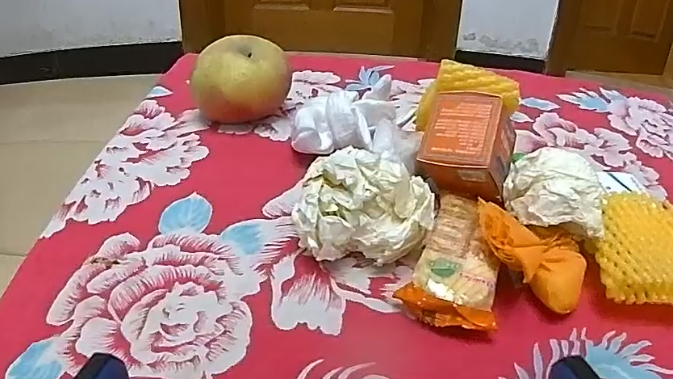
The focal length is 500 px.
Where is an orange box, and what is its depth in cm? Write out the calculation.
Pixel: (466, 149)
Opposite edges: (422, 134), (512, 153)
Apparent span = sqrt((512 - 422)^2 + (153 - 134)^2) = 92 px
True span: about 5.4 cm
Depth = focal length * true span / apparent span = 500 * 5.4 / 92 = 29.3 cm
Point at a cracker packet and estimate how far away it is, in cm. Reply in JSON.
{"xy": [452, 266], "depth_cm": 23.1}
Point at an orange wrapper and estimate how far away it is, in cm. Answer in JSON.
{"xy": [541, 263], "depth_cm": 23.5}
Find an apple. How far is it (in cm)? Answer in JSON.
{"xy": [240, 77], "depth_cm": 33.4}
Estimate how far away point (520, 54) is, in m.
1.679
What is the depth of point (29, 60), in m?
1.684
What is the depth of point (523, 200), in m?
0.258
